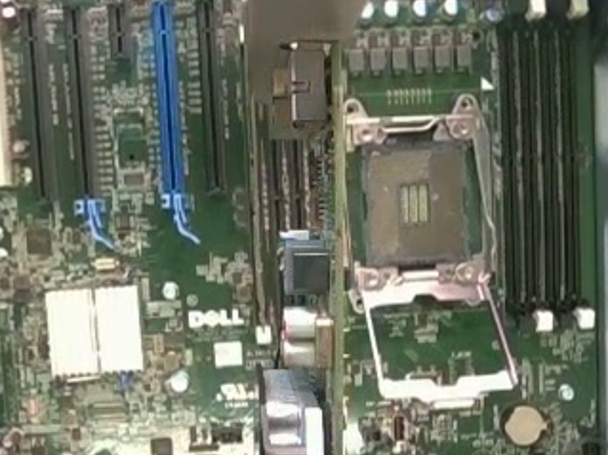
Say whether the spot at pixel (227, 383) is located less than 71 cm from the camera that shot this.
yes
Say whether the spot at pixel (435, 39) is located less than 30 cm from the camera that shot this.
no
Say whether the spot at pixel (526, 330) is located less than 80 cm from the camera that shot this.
yes
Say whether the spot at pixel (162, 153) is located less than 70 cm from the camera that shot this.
yes
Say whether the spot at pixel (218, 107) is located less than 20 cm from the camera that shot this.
no
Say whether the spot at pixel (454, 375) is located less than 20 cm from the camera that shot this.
no
